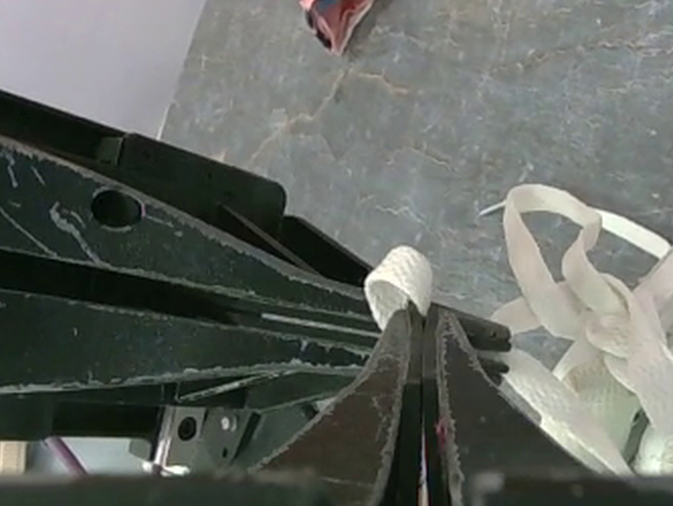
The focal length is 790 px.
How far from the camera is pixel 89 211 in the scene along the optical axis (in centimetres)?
15.6

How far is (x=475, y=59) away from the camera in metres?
0.395

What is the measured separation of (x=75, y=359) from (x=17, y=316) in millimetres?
13

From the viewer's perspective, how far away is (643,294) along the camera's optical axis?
6.69 inches

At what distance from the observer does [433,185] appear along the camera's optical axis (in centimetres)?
40.8

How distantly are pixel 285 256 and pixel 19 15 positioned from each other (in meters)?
0.635

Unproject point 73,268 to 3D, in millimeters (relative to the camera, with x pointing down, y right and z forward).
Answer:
(3, -50, 158)

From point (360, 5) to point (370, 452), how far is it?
0.436m

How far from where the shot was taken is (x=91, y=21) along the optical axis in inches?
29.44

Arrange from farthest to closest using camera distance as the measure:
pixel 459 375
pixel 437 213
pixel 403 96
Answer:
pixel 403 96 > pixel 437 213 > pixel 459 375

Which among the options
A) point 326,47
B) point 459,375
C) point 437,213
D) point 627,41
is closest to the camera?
point 459,375

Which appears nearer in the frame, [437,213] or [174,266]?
[174,266]

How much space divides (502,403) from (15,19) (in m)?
0.729

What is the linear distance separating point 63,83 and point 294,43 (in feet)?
0.983

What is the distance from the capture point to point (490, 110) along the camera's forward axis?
1.247 ft

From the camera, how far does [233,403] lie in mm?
201

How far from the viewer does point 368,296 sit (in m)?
0.159

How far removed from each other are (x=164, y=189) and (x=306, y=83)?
36.3cm

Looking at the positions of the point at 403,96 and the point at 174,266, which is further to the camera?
the point at 403,96

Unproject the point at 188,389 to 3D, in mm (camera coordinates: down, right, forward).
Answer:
(32, -34, 195)

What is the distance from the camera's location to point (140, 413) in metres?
0.211

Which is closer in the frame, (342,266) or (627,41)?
(342,266)

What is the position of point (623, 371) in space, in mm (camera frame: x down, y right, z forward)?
(25, 60, 160)
